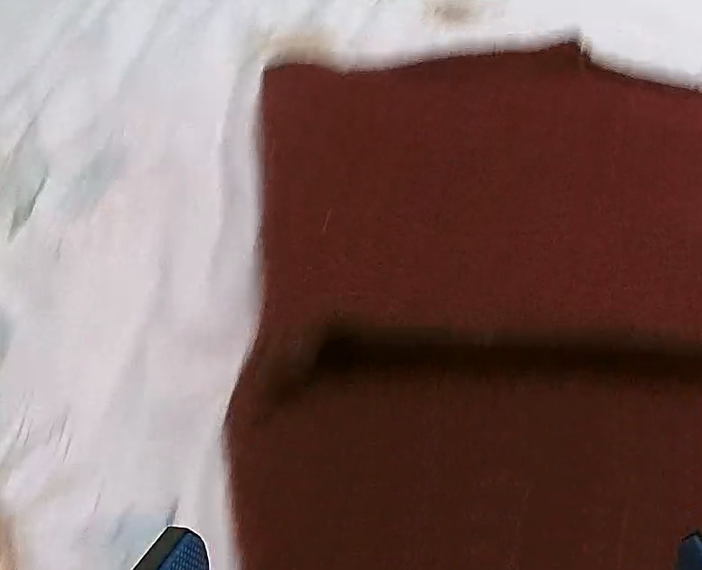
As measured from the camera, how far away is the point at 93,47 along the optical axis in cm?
41.0

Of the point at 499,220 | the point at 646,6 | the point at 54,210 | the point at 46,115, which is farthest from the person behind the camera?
the point at 646,6

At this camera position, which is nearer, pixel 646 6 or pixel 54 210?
pixel 54 210

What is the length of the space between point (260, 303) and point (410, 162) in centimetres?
10.2

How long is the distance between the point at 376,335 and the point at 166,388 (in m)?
0.089

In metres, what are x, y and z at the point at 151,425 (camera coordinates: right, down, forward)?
(-0.081, 0.053, 0.209)

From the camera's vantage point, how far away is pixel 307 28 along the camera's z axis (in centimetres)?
38.2

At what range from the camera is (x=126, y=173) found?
0.298m

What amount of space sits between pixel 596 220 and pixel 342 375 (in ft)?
0.468

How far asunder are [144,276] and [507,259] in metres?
0.167

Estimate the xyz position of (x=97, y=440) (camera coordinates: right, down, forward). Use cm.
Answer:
(-10.6, 5.9, 20.6)

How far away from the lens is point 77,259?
0.864ft

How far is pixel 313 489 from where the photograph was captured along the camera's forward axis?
18.6 centimetres

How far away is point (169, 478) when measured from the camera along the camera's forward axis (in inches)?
7.69

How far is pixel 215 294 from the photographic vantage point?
24.3 cm

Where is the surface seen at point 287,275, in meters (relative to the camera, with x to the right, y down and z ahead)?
(-0.027, -0.004, 0.237)

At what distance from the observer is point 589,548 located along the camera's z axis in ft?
0.539

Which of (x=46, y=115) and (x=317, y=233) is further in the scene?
(x=46, y=115)

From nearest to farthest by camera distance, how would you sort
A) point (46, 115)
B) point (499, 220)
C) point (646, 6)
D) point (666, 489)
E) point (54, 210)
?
point (666, 489) < point (499, 220) < point (54, 210) < point (46, 115) < point (646, 6)

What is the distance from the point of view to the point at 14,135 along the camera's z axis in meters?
0.343

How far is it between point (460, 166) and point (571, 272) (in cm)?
7.8

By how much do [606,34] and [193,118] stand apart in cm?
30.6
